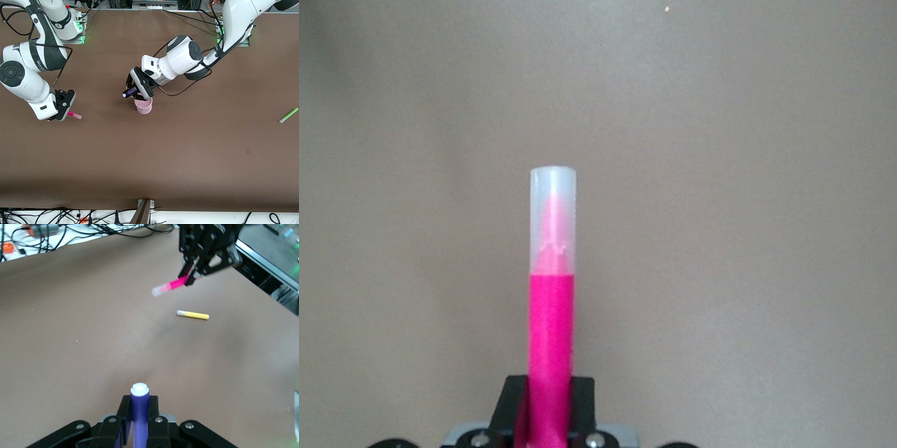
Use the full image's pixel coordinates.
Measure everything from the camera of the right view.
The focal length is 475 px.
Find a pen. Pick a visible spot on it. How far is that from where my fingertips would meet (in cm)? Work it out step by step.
Where the fingertips would meet: pixel (552, 407), depth ≈ 16.4 cm
Pen: pixel (552, 308), depth ≈ 14.6 cm
Forward = object depth - fingertip depth = 14.6 - 16.4 = -1.8 cm
Right of the fingertips ≈ 0.1 cm
Down from the fingertips ≈ -3.7 cm
Straight-line distance = √(forward² + right² + down²) = √((-1.8)² + 0.1² + (-3.7)²) = 4.1 cm
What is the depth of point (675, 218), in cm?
35.0
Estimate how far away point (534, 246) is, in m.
0.151
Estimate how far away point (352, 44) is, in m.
0.336
